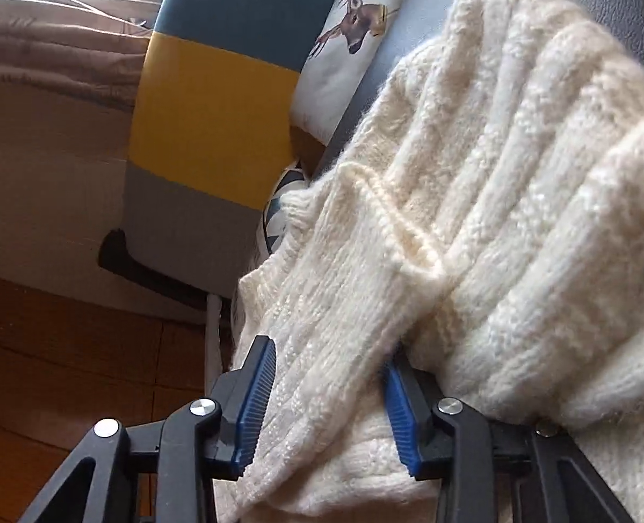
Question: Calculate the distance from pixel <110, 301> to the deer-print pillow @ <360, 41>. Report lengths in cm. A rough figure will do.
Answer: 155 centimeters

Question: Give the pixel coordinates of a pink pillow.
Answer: can't see any pink pillow

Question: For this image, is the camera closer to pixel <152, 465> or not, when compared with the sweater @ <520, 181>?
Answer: yep

